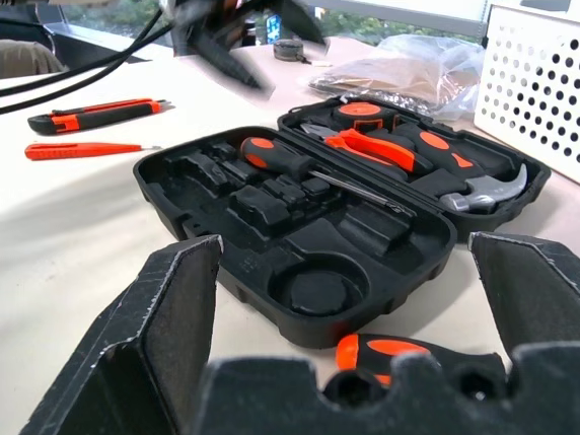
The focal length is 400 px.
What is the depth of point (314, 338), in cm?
21.5
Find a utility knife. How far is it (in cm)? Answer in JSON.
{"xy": [88, 117], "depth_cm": 47.6}
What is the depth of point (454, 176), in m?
0.34
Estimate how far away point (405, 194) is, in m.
0.31
